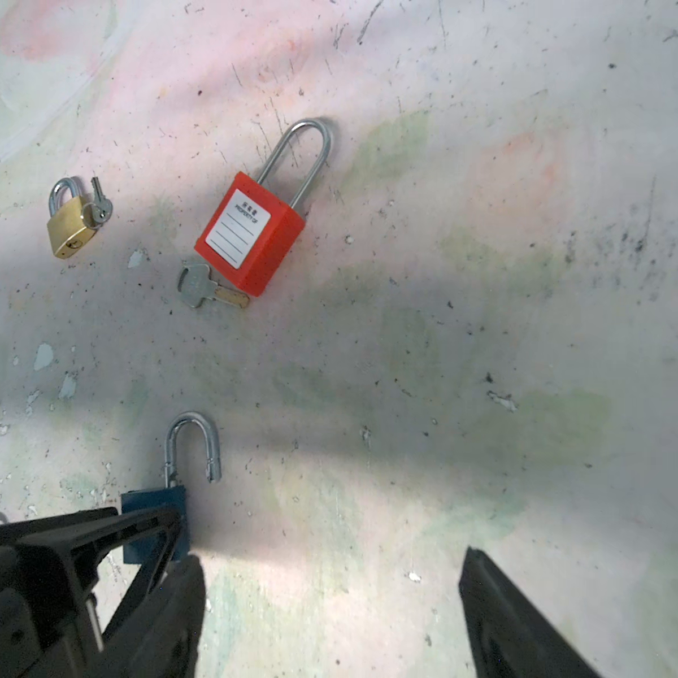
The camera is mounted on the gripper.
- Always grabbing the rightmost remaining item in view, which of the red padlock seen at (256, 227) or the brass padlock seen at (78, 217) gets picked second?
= the brass padlock
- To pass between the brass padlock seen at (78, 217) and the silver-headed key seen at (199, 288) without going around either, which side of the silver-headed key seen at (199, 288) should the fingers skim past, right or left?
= left
